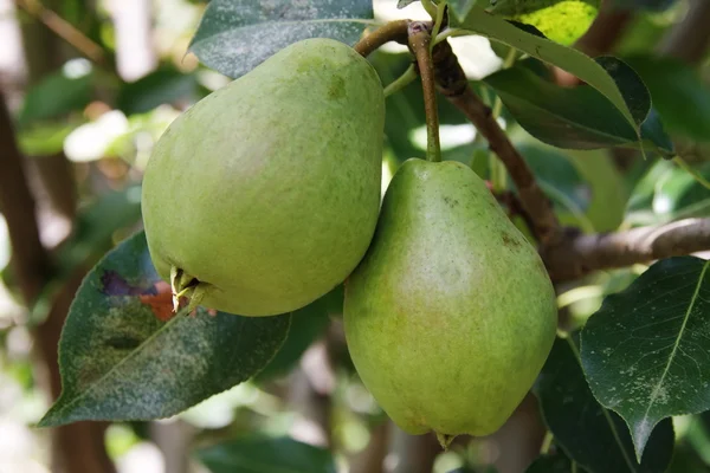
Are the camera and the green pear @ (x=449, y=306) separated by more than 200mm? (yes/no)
yes
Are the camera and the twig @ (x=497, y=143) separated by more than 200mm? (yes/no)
yes
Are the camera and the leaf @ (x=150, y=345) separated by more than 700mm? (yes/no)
no
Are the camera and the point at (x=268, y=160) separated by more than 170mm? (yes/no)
yes
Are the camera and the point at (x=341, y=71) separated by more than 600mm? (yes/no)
no
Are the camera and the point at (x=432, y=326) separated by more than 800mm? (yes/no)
no
